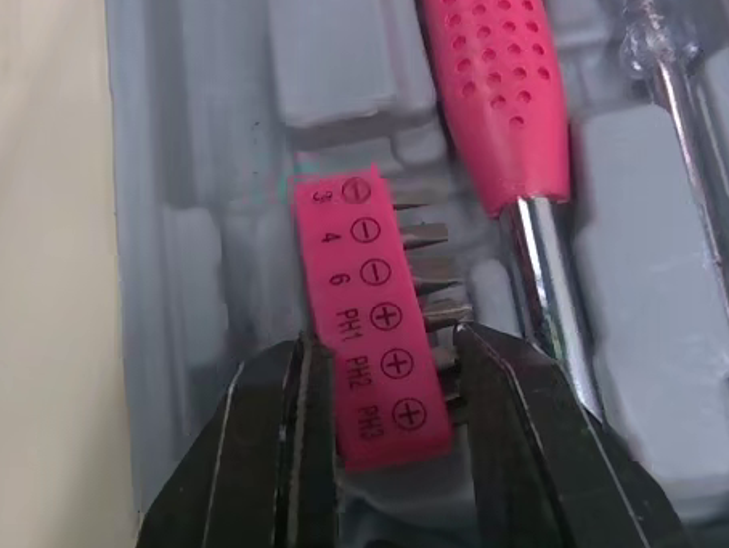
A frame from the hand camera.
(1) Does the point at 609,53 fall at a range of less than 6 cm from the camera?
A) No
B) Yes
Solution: A
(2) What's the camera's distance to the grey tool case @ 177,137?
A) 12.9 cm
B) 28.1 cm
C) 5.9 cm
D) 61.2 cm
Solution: A
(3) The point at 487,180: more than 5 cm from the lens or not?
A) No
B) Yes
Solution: B
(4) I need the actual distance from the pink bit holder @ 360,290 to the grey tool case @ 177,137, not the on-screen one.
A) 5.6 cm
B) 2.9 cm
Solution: A
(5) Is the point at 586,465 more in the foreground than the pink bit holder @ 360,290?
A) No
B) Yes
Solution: B
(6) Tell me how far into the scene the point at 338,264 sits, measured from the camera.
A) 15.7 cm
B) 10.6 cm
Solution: B
